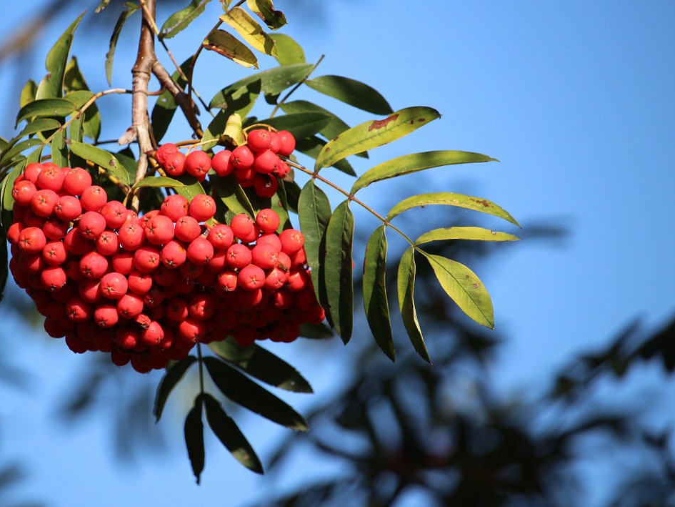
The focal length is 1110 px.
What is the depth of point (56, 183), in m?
0.356
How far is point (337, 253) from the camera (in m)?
0.359
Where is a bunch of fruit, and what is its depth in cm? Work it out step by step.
Pixel: (161, 262)
Opposite edges: (13, 256), (304, 264)
Span in pixels = sqrt((304 - 13)^2 + (264 - 256)^2) = 291 px
True span ≈ 9.4 cm
Distance from the camera = focal length * true span / span in pixels = 1110 * 9.4 / 291 = 35.9 cm
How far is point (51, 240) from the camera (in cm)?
35.7
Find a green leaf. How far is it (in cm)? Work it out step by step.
Pixel: (415, 165)
Opposite edges: (354, 181), (493, 158)
Span in pixels = sqrt((493 - 354)^2 + (181 - 158)^2) = 141 px
True span ≈ 4.6 cm
Distance from the camera = focal length * true span / span in pixels = 1110 * 4.6 / 141 = 36.2 cm
